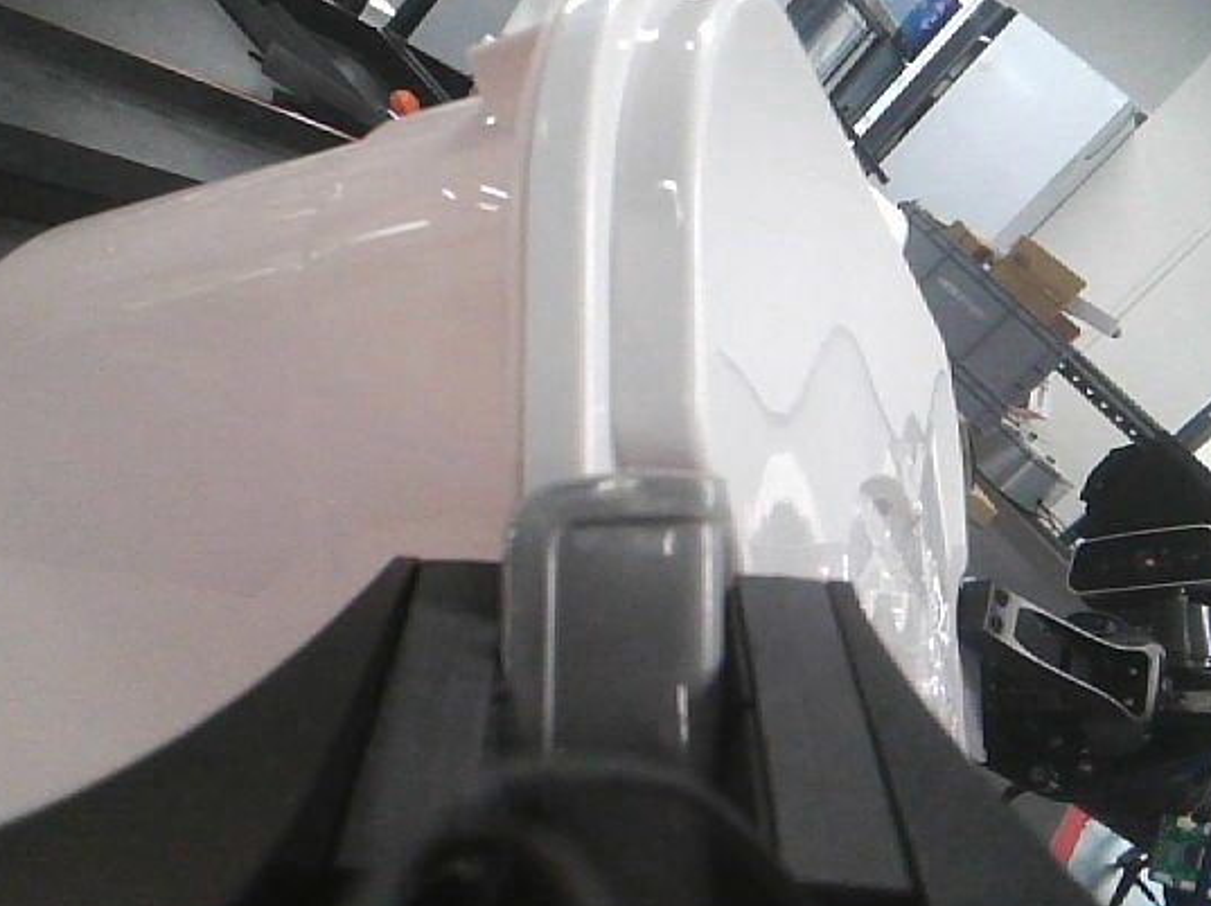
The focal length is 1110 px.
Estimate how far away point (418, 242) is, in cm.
14.7
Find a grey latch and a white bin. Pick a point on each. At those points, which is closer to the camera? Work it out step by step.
Grey latch: pixel (612, 566), depth ≈ 9.7 cm
White bin: pixel (240, 420), depth ≈ 15.2 cm
Comparison: 9.7 < 15.2
Closer: grey latch
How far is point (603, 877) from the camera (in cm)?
7.6
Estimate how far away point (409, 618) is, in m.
0.098
